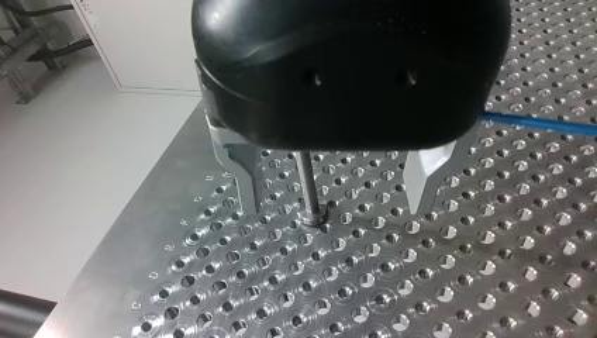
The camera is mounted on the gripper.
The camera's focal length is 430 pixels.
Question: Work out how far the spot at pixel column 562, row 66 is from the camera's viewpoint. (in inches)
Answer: It's roughly 13.2in from the lens.

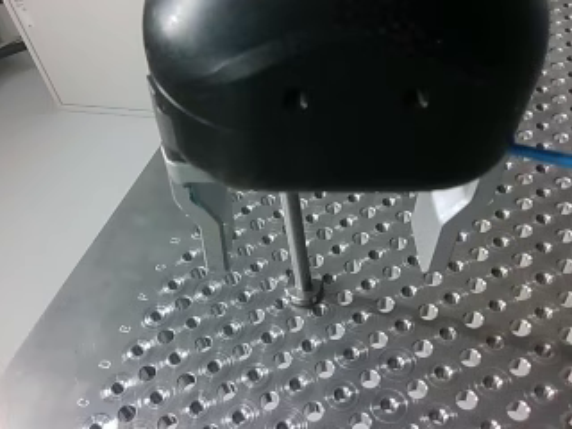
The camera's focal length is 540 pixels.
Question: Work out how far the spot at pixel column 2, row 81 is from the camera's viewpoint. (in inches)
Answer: It's roughly 75.7in from the lens.

